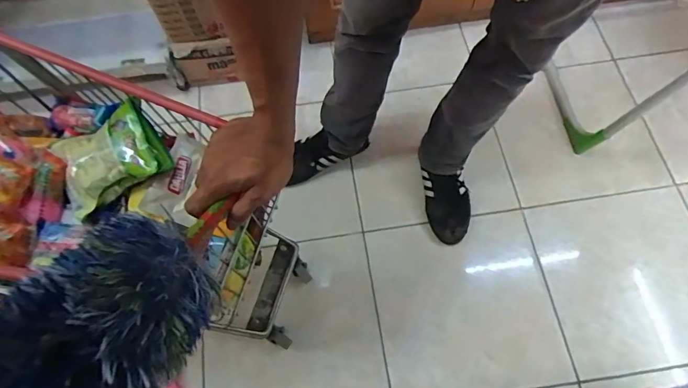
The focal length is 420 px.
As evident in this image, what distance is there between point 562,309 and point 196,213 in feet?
2.798

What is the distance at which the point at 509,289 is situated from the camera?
0.954 metres

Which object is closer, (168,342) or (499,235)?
(168,342)

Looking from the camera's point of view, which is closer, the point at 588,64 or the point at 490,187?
the point at 490,187

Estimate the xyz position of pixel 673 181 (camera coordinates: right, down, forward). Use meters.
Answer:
(0.814, -0.030, 1.038)

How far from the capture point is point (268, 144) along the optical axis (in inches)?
17.36

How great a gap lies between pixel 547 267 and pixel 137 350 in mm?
924

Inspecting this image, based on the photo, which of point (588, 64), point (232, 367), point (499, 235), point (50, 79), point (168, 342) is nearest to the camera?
point (168, 342)

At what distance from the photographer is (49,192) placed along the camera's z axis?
21.06 inches

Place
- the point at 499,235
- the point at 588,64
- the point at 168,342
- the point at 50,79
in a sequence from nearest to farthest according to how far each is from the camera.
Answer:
1. the point at 168,342
2. the point at 50,79
3. the point at 499,235
4. the point at 588,64

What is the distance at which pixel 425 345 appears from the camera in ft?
3.037

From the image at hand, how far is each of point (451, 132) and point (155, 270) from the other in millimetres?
719

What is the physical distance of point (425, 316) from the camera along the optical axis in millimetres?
946

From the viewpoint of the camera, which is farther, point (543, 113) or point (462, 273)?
point (543, 113)

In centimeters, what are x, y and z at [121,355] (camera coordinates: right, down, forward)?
(-16.8, 12.2, 31.7)

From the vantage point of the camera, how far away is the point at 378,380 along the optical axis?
0.918m

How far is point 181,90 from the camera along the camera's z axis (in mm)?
1135

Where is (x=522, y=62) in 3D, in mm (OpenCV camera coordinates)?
(289, -213, 680)

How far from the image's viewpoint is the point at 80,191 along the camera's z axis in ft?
1.764

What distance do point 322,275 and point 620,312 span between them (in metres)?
0.670

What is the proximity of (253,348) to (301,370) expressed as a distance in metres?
0.114

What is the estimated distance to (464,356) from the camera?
35.83 inches

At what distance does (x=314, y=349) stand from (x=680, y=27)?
1.370 meters
